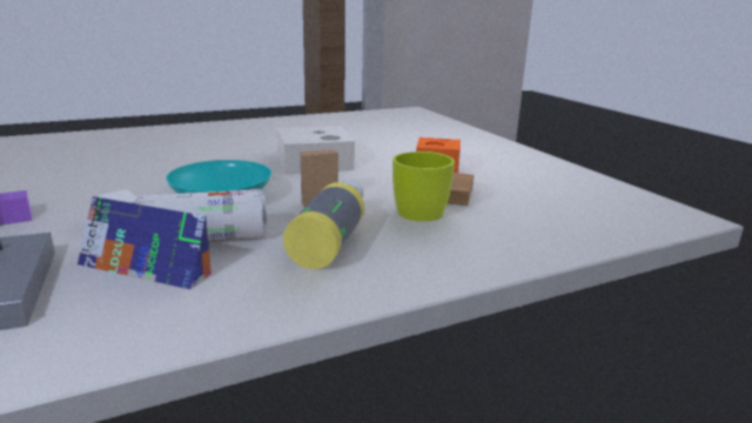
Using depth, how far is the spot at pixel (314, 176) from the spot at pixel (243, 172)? 0.125 m
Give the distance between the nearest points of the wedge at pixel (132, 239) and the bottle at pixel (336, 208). 0.070 m
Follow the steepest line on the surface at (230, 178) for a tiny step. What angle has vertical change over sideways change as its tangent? 38 degrees
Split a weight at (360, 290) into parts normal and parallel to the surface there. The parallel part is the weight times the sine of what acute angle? 0 degrees
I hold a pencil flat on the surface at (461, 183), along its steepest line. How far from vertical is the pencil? 90 degrees
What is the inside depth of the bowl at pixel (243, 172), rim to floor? 0.030 m
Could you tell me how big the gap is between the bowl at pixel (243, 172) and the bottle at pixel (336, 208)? 0.085 m
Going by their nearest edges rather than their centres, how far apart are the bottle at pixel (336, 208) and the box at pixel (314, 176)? 0.027 m
